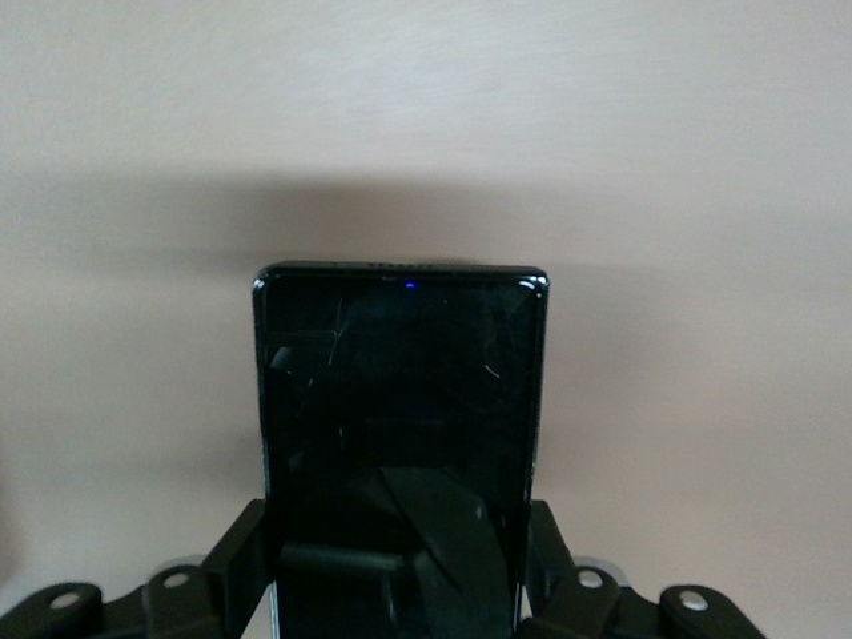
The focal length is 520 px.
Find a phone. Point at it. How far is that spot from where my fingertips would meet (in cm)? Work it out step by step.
Where the fingertips would meet: at (397, 520), depth ≈ 16.4 cm
Phone: at (401, 372), depth ≈ 12.7 cm
Ahead = object depth - fingertip depth = 12.7 - 16.4 = -3.7 cm
Right of the fingertips ≈ 0.3 cm
Down from the fingertips ≈ -5.1 cm
Straight-line distance = sqrt(ahead^2 + right^2 + down^2) = sqrt((-3.7)^2 + 0.3^2 + (-5.1)^2) = 6.3 cm
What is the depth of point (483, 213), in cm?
16.1
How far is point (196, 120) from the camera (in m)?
0.147
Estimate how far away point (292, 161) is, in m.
0.153
